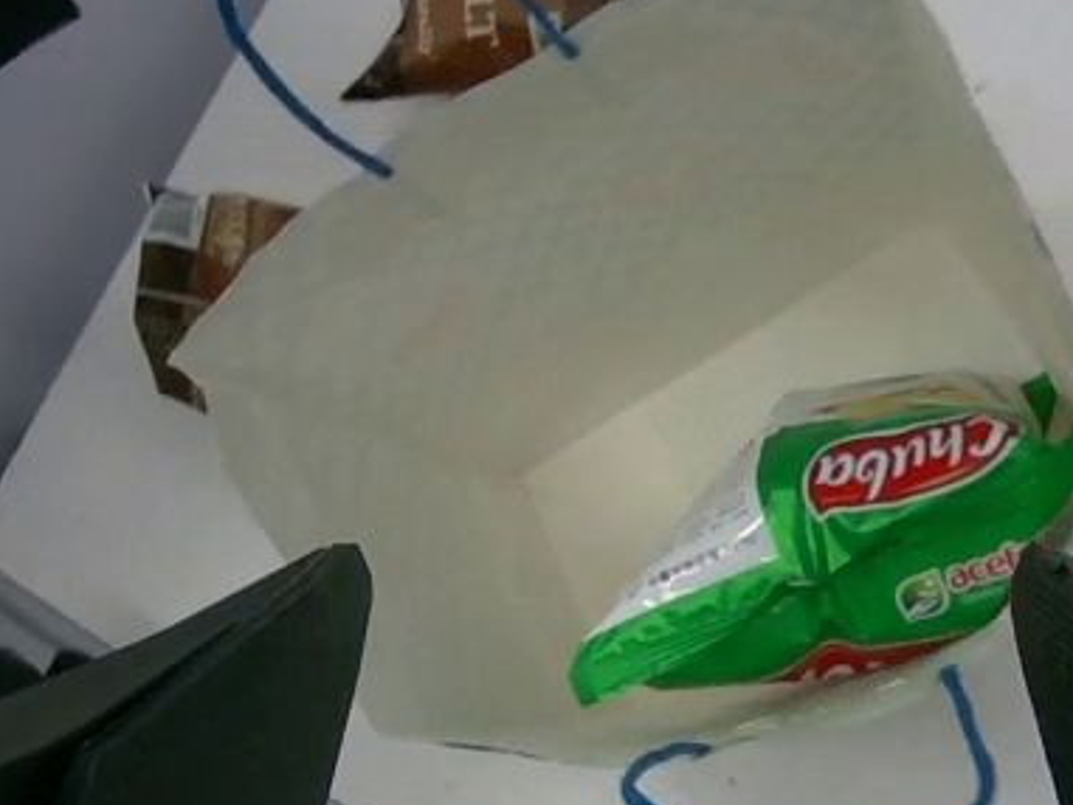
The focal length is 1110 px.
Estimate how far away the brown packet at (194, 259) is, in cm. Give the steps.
Physical size ≈ 10.7 cm
Endpoints: (146, 362), (224, 196)
Apparent size = √((224 − 146)² + (362 − 196)²) = 183 px
Depth = focal length × physical size / apparent size = 1110 × 10.7 / 183 = 64.9 cm
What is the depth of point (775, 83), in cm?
42.4
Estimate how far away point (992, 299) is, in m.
0.58
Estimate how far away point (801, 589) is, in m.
0.35
